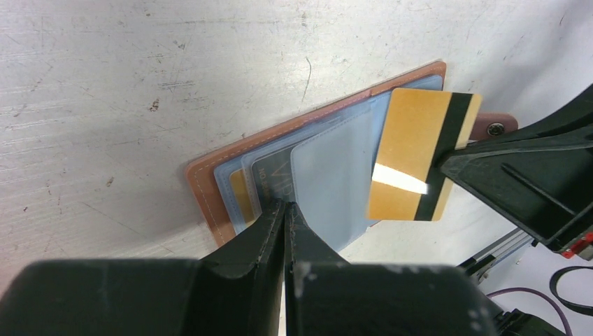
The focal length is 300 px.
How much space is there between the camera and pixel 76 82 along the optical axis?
0.092 metres

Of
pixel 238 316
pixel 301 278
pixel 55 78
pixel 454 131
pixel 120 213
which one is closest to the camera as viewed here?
pixel 301 278

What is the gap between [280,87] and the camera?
0.131 m

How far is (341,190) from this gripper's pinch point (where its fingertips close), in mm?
52

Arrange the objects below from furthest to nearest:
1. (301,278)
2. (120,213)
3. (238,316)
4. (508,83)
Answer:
1. (508,83)
2. (120,213)
3. (238,316)
4. (301,278)

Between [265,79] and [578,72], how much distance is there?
348 mm

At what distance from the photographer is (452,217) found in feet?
1.049

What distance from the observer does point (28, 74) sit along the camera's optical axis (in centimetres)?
8.5

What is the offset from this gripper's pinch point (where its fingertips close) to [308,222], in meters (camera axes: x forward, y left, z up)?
(0.036, -0.013, -0.014)

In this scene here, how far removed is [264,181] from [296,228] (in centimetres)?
5.3

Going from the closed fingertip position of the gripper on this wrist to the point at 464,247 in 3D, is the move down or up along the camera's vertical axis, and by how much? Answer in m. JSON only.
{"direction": "down", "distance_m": 0.085}

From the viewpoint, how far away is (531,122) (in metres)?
0.301

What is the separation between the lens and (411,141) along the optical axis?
0.601 feet

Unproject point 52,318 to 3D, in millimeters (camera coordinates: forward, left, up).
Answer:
(29, 23, -14)

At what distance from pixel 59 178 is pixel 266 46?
0.088 metres

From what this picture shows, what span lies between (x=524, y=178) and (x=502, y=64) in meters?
0.093

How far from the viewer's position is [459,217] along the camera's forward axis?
1.084 ft

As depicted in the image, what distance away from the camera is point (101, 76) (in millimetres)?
95

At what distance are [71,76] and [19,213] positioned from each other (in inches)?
2.03

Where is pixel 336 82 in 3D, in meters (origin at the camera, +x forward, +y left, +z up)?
(0.146, -0.020, 0.043)

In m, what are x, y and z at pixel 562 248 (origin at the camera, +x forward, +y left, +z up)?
(0.174, -0.156, -0.044)

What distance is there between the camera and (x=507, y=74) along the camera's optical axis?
228mm

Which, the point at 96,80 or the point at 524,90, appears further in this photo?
the point at 524,90

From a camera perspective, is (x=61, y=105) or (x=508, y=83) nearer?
(x=61, y=105)

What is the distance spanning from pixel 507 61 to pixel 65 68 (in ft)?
0.863

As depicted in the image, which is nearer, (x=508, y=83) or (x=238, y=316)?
(x=238, y=316)

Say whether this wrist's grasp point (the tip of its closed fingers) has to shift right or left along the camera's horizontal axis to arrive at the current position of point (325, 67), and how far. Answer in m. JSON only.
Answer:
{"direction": "right", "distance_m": 0.019}
